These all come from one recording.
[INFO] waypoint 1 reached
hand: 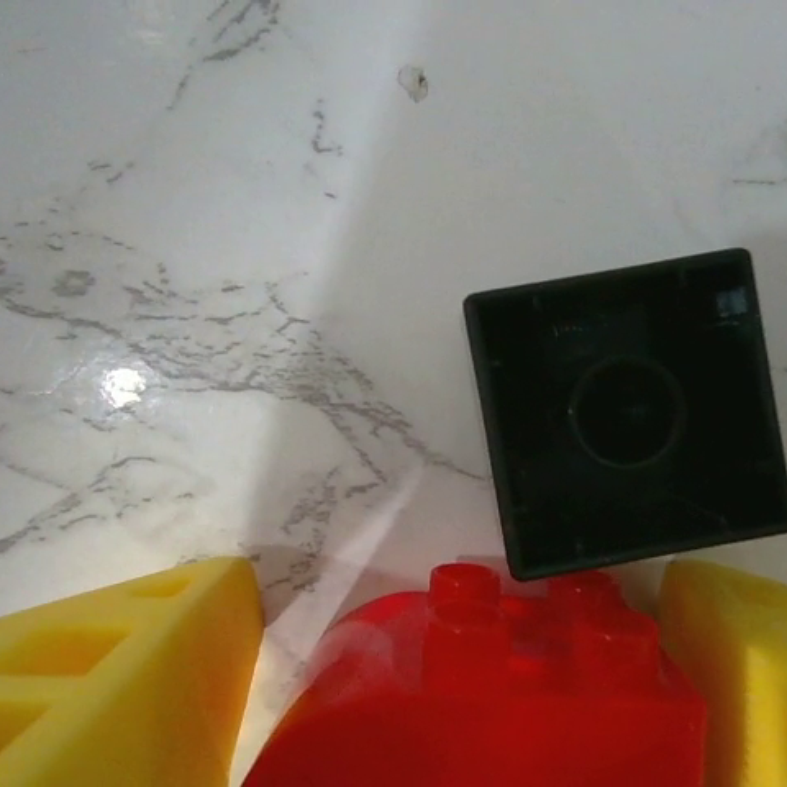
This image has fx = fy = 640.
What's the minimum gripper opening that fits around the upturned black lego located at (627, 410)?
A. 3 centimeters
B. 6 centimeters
A
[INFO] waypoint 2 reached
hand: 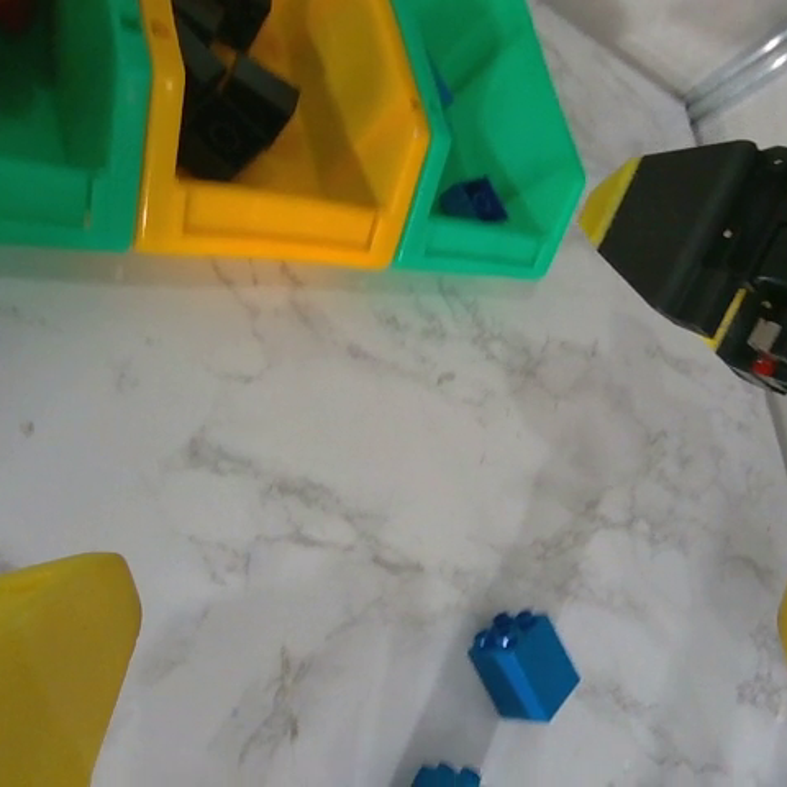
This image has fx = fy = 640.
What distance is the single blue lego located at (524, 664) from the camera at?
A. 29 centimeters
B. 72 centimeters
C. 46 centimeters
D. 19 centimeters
A
